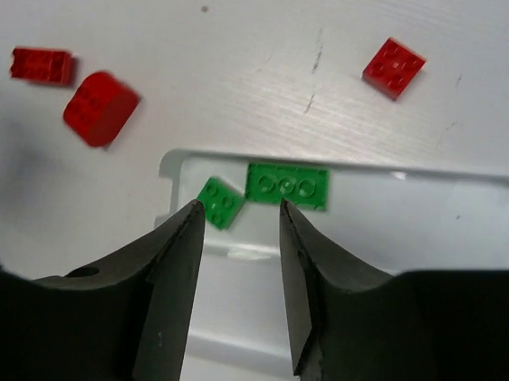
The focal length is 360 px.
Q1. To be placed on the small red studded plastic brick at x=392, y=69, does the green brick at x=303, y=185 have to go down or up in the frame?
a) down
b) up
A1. b) up

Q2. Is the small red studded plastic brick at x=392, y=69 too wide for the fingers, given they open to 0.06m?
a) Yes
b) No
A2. b) No

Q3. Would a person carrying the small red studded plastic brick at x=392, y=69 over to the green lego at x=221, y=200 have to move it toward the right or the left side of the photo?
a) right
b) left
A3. b) left

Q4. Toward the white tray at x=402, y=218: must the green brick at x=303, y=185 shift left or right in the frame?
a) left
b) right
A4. b) right

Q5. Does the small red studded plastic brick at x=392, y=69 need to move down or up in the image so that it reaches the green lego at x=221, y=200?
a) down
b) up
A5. a) down

